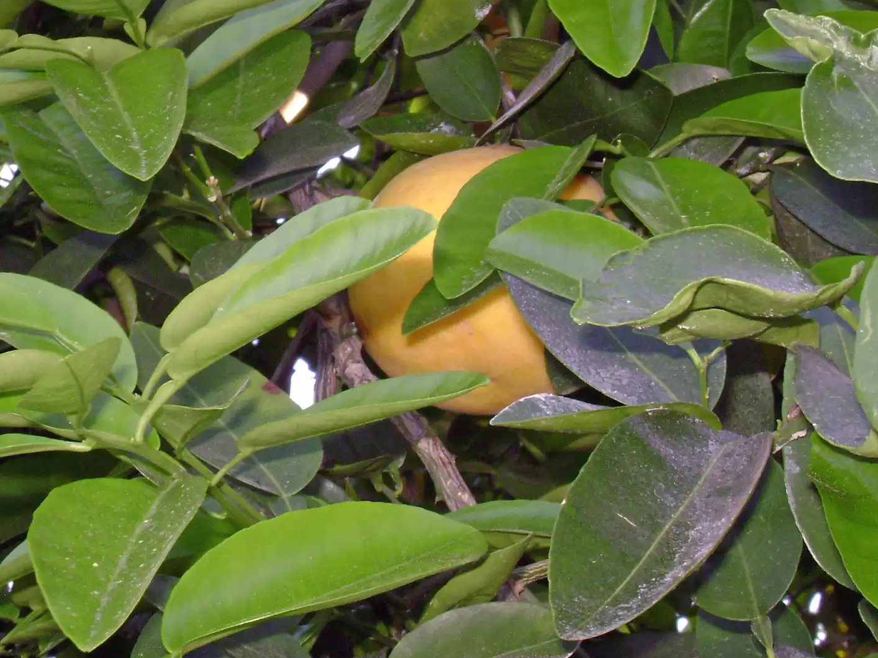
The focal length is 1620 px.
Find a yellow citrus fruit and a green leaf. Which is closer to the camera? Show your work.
Yellow citrus fruit: pixel (472, 323), depth ≈ 59.3 cm
Green leaf: pixel (322, 563), depth ≈ 47.1 cm
Compare the depths: 47.1 < 59.3
Closer: green leaf
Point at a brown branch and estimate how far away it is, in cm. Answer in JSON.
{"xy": [404, 422], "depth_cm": 60.6}
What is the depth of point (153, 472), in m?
0.508
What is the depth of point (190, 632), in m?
0.466
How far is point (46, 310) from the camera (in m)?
0.489
